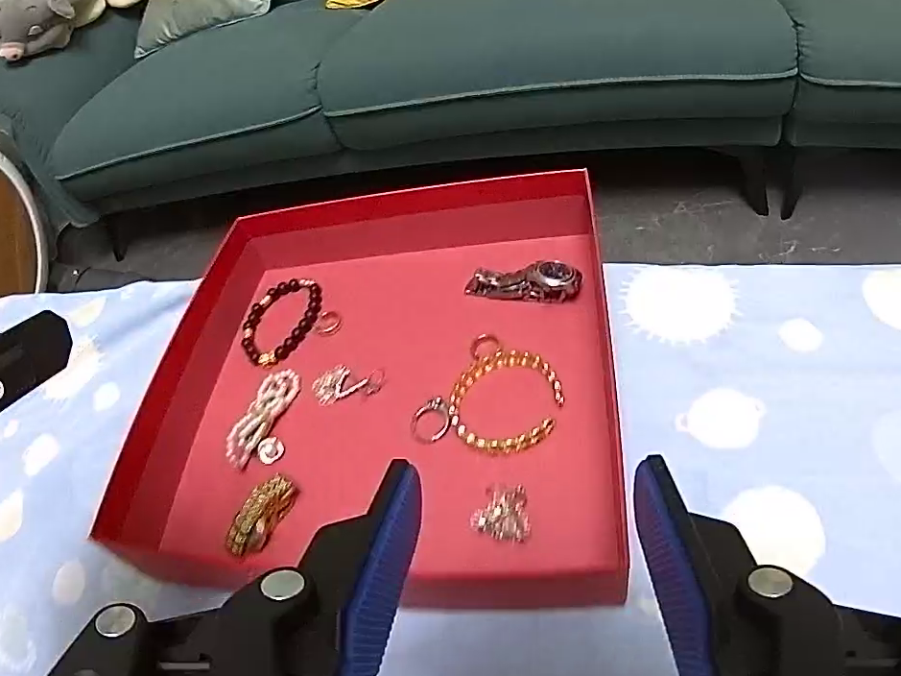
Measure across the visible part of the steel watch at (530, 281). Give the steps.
Real size ≈ 6.8 cm
Edges: (469, 281), (582, 281)
Size in the image = 582 - 469 = 113 px
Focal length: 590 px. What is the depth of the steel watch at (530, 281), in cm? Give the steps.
Distance = focal length · real size / size in the image = 590 · 6.8 / 113 = 35.5 cm
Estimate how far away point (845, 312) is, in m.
0.30
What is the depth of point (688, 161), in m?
1.11
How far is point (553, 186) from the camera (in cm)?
35.3
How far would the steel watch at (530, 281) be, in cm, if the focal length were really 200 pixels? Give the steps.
Distance = focal length · real size / size in the image = 200 · 6.8 / 113 = 12.0 cm
